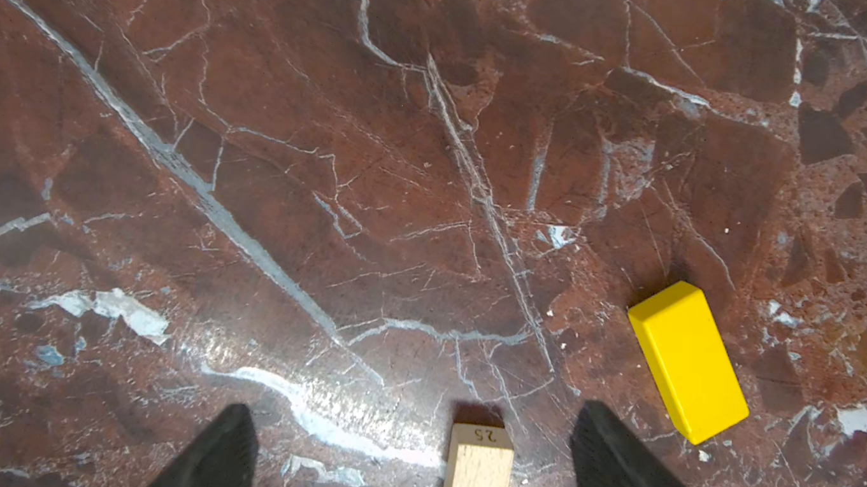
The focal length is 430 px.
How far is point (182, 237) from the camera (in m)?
0.178
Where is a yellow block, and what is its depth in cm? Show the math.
Location: (674, 321)
Endpoints: (661, 292), (718, 433)
Size in the image = sqrt((718 - 661)^2 + (433 - 292)^2) = 152 px
Physical size: about 6.3 cm
Distance = focal length * physical size / size in the image = 430 * 6.3 / 152 = 17.8 cm
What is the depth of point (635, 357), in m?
0.197
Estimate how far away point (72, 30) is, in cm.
16.9
